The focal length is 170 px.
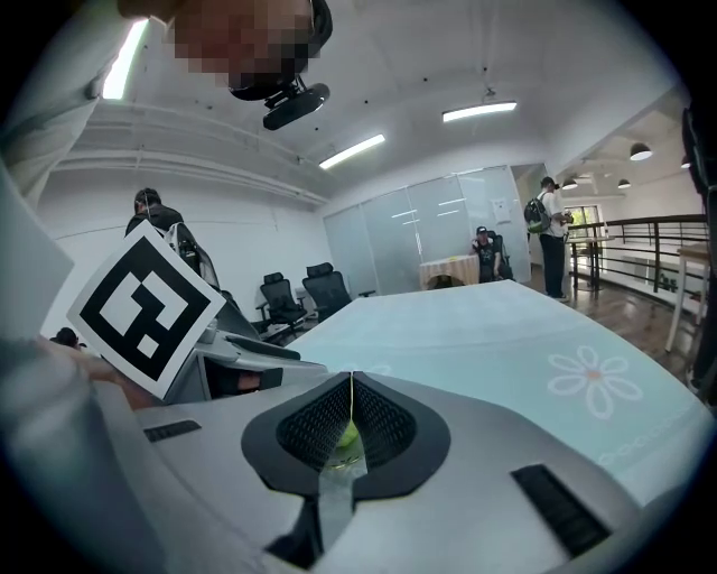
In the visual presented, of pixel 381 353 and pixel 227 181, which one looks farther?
pixel 227 181

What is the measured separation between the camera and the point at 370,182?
3.35 m

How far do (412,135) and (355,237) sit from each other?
101.02 inches

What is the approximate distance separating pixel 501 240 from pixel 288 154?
4198mm

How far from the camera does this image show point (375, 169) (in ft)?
10.61

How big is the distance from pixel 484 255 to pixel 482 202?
120.7 centimetres

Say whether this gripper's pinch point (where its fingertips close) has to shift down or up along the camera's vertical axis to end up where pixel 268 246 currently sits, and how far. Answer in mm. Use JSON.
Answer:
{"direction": "up", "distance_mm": 790}

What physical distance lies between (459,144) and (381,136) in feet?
5.92

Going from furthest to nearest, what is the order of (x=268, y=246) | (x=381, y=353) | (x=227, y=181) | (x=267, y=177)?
1. (x=268, y=246)
2. (x=267, y=177)
3. (x=227, y=181)
4. (x=381, y=353)

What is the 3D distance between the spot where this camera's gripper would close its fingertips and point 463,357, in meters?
0.27

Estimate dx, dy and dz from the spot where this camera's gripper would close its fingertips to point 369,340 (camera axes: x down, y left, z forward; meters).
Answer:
(0.088, -0.037, 0.325)

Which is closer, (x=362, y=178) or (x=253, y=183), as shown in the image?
(x=253, y=183)

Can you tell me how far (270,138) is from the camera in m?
2.29

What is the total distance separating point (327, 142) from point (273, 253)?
93.60 inches

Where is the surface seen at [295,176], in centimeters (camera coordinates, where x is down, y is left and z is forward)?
(-243.3, 137.6, 323.0)

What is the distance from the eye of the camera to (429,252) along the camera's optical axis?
10.406ft

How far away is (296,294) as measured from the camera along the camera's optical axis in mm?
3150

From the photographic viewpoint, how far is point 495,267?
2164 mm

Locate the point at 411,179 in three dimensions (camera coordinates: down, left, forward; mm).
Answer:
(-2162, -1096, 3010)

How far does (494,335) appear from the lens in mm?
294

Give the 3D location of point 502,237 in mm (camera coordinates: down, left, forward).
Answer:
(-863, -2521, 2354)

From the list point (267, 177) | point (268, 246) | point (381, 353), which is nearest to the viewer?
point (381, 353)

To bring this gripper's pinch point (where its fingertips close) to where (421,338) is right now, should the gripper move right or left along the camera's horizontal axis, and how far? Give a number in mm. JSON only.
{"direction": "right", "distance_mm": 160}

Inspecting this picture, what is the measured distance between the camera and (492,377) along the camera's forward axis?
0.646 ft

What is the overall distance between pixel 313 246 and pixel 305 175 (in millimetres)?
1723

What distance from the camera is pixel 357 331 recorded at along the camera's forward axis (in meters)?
0.51
